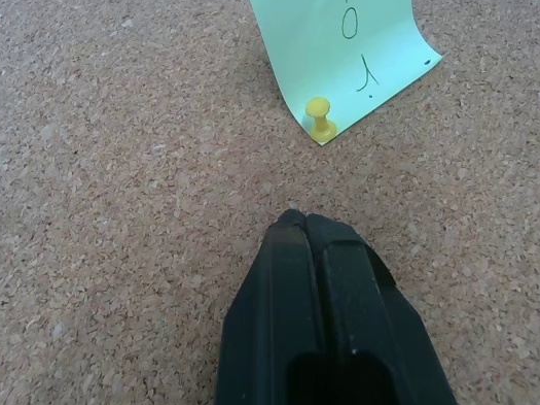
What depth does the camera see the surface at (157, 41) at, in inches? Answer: 5.9 in
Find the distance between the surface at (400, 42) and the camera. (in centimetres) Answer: 13.2 cm
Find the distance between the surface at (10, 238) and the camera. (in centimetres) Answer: 11.5 cm
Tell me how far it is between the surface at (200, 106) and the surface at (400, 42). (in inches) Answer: 2.7 in
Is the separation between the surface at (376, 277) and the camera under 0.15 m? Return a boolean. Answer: true
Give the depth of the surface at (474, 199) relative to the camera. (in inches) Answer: 4.2 in
